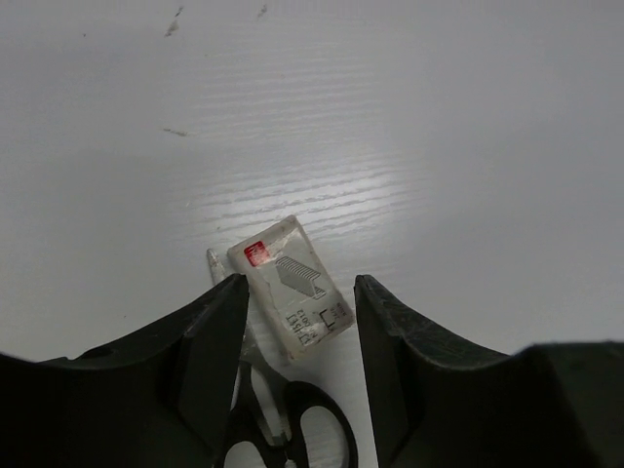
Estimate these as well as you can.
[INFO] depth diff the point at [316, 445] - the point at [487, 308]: -2.5 centimetres
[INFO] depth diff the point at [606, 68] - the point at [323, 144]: 4.3 centimetres
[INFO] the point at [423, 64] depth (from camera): 19.8 centimetres
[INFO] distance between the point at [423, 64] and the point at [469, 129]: 4.1 centimetres
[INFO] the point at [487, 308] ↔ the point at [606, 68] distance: 16.5 centimetres
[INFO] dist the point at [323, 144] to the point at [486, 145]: 8.7 centimetres
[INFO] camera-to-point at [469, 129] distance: 19.7 centimetres
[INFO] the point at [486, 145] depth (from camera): 19.8 centimetres
